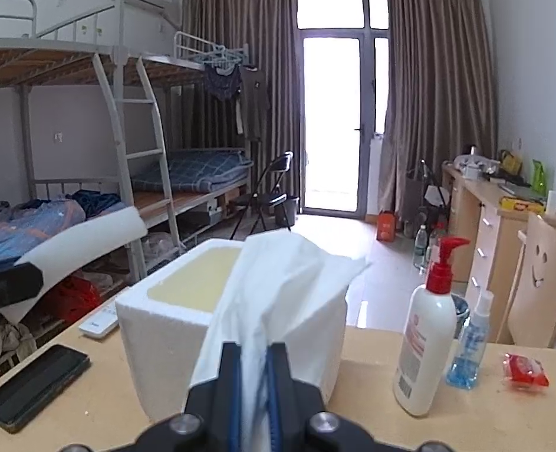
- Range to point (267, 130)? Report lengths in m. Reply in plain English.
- The camera is 3.68 metres from point (267, 130).
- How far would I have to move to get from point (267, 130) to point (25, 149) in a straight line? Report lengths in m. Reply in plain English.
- Around 2.36 metres, point to point.
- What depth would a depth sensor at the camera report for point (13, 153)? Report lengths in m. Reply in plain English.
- It's roughly 2.00 metres from the lens.
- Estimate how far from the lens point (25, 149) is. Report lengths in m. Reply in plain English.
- Approximately 2.08 metres.
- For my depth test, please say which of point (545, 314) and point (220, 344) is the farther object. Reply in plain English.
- Looks like point (545, 314).
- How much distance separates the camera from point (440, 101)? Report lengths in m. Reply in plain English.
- The depth is 3.10 metres.
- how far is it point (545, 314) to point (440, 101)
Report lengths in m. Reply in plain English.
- The distance is about 2.88 metres.
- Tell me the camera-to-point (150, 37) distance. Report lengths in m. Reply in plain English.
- Estimated at 3.26 metres.
